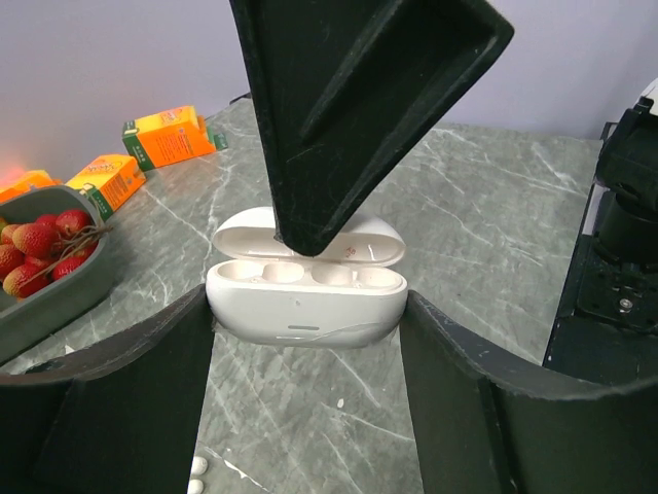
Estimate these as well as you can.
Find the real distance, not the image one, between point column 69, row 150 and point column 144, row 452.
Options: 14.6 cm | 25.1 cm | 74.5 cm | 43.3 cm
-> 74.5 cm
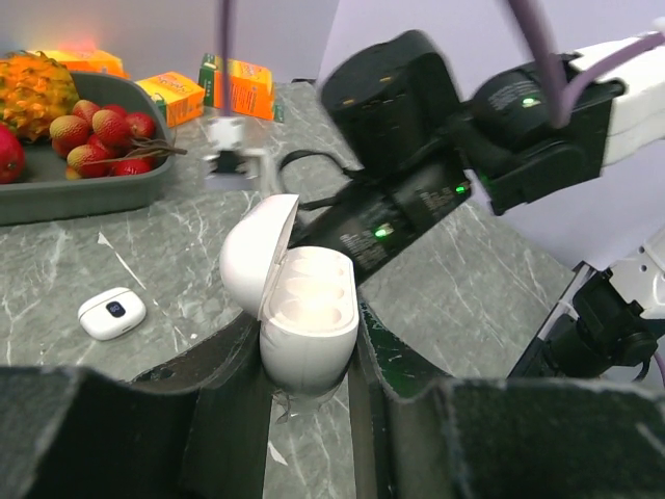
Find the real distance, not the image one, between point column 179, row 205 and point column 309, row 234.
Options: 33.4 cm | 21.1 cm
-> 33.4 cm
